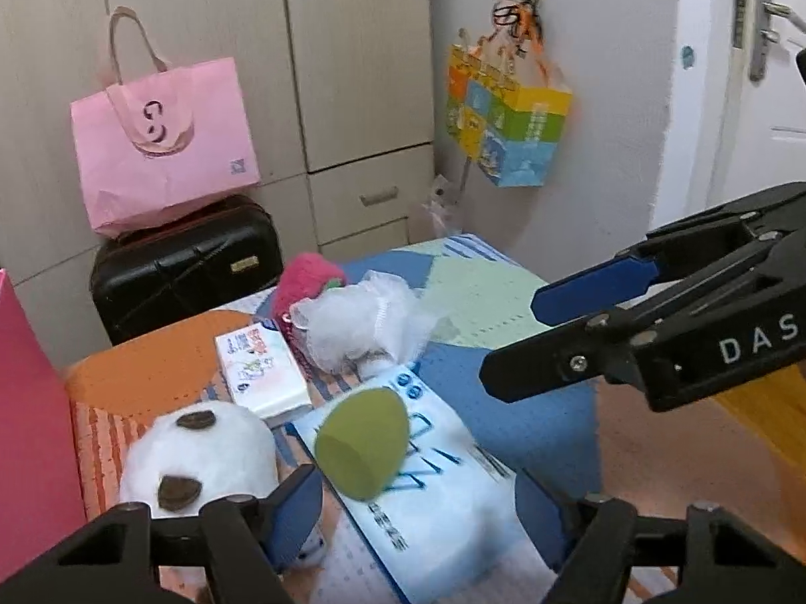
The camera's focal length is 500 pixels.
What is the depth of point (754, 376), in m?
0.094
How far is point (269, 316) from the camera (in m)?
0.359
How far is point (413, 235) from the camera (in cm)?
126.1
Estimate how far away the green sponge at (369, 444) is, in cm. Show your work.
Actual span ≈ 4.0 cm
Edge pixels: (333, 408), (397, 472)
Span in pixels = √((397 − 333)² + (472 − 408)²) = 91 px
Depth = focal length × actual span / span in pixels = 500 × 4.0 / 91 = 22.0 cm
